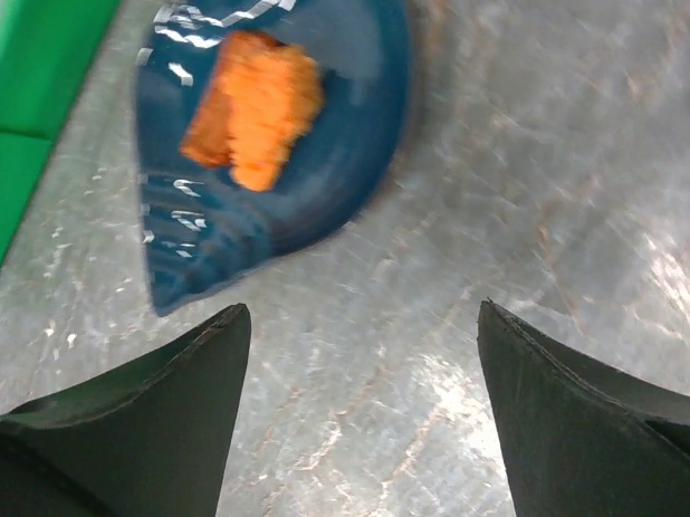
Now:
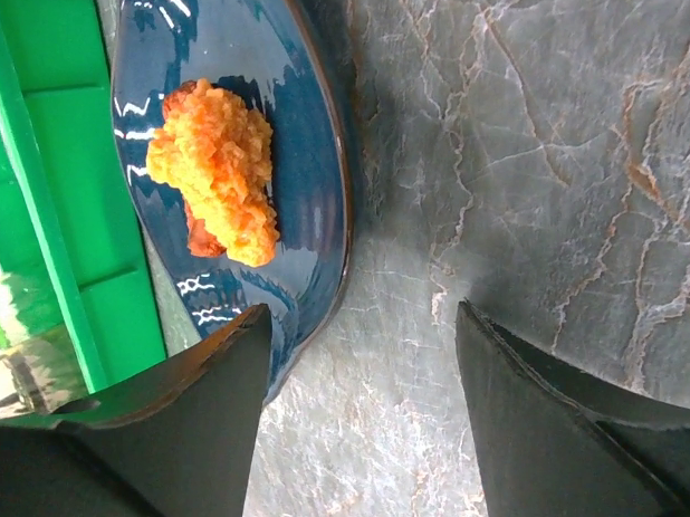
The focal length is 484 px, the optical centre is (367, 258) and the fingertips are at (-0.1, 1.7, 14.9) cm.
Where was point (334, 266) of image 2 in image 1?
[321, 221]
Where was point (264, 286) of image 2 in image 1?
[245, 209]
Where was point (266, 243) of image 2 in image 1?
[273, 177]
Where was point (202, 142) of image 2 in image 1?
[294, 88]
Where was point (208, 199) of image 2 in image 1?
[264, 125]
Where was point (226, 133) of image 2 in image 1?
[311, 93]
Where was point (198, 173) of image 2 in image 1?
[278, 106]
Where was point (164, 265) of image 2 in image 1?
[140, 152]
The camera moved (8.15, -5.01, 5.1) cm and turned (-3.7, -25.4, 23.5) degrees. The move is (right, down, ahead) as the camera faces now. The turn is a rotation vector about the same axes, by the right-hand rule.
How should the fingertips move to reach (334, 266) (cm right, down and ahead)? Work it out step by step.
Same point in image 1: (321, 221)
Lens distortion: small
Without the rotation = (321, 221) rotated by (3.7, 25.4, -23.5) degrees = (518, 164)
Parallax in x = 518 - 334 = 184 px
Pixels from centre = 518 - 367 = 151 px
Depth = (focal length · move right - pixels from centre · move ahead) / parallax = (484 · 8.15 - 151 · 5.1) / 184 = (3944.6 - 770.1) / 184 = 3174.5 / 184 = 17.3 cm
Right of the camera = (x - centre x) · depth / focal length = (334 - 367) · 17.3 / 484 = -1.2 cm
Down from the camera = (y - centre y) · depth / focal length = (266 - 258) · 17.3 / 484 = 0.3 cm
Offset = (right, down, depth) - fingertips = (-1.2, 0.3, 17.3) - (-0.1, 1.7, 14.9) = (-1.1, -1.4, 2.4) cm
Would closing now pinch that exact spot? no
